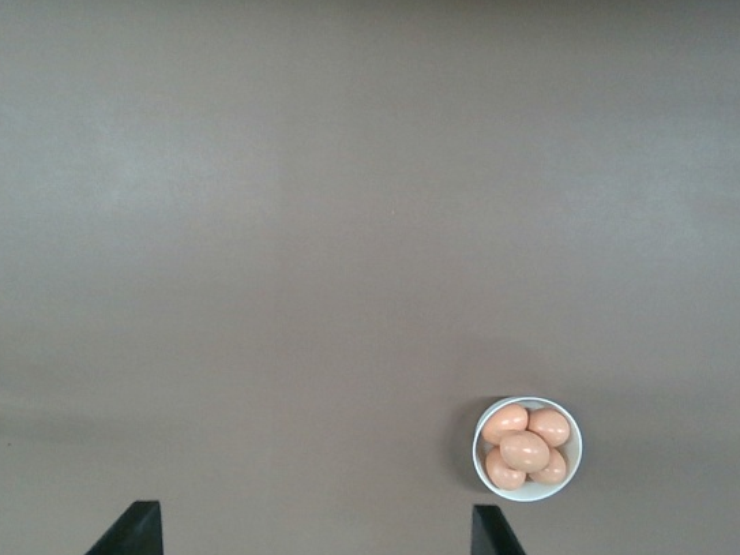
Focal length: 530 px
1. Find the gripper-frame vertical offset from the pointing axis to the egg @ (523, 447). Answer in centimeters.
11.5 centimeters down
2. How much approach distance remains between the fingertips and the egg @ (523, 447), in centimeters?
37.5 centimeters
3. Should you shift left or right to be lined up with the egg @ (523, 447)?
right
